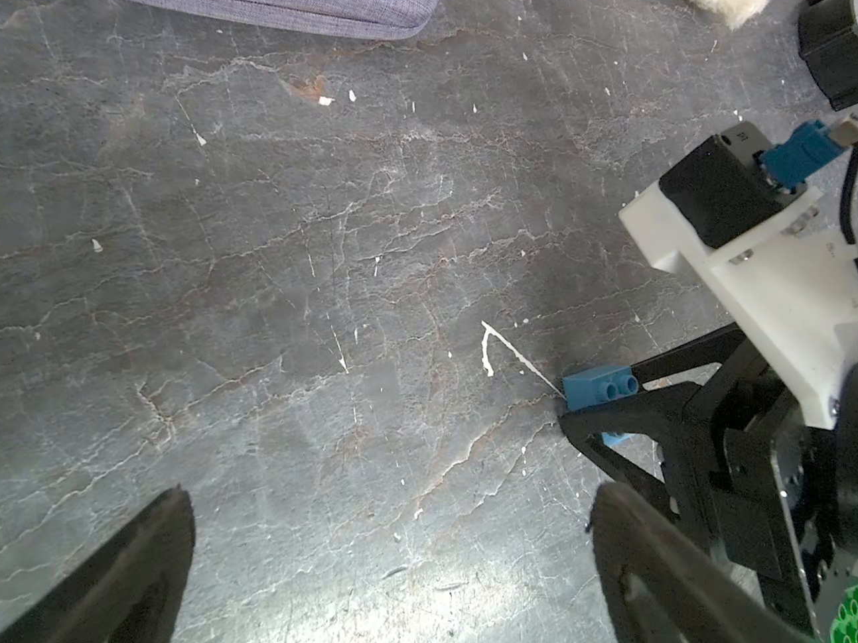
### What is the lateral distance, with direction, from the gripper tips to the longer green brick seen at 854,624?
Approximately 29.1 cm right.

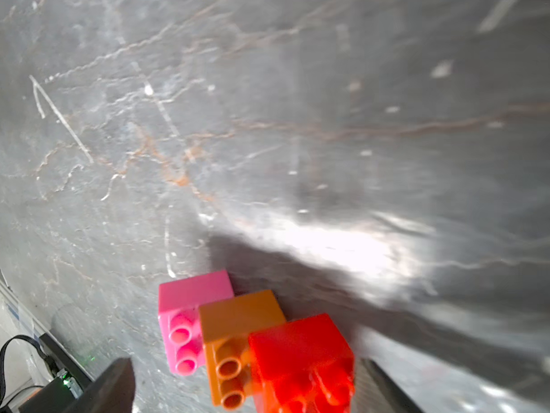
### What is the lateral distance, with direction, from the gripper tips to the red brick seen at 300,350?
Approximately 1.7 cm right.

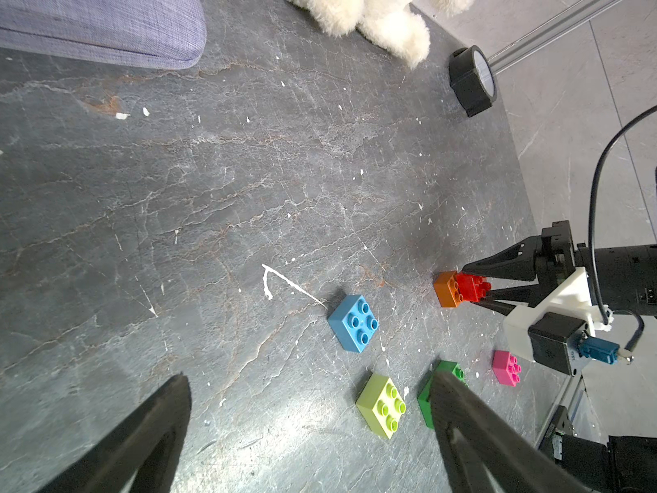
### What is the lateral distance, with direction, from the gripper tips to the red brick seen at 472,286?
Approximately 19.1 cm right.

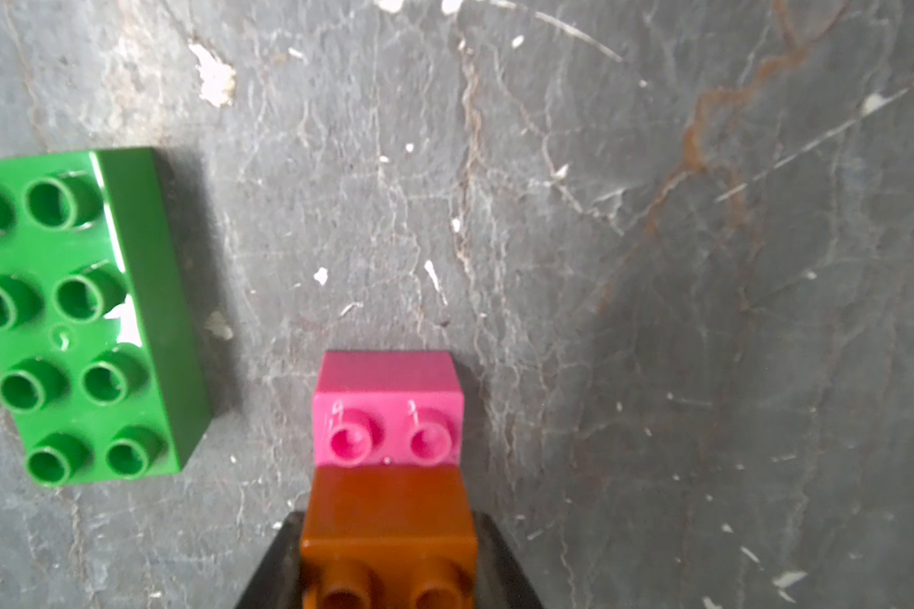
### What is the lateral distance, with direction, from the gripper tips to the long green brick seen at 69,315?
Approximately 6.0 cm left.

